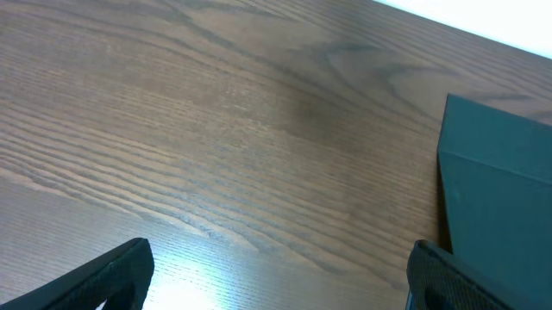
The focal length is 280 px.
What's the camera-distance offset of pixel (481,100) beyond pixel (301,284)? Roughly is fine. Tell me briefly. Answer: Estimated 52 millimetres.
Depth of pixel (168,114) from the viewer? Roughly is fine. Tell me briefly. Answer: Pixel (168,114) sits about 329 millimetres away.
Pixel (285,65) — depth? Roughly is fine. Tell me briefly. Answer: I'd say 351 millimetres.
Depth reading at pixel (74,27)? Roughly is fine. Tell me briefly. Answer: That's 334 millimetres.
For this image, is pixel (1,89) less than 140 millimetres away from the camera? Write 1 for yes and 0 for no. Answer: 0
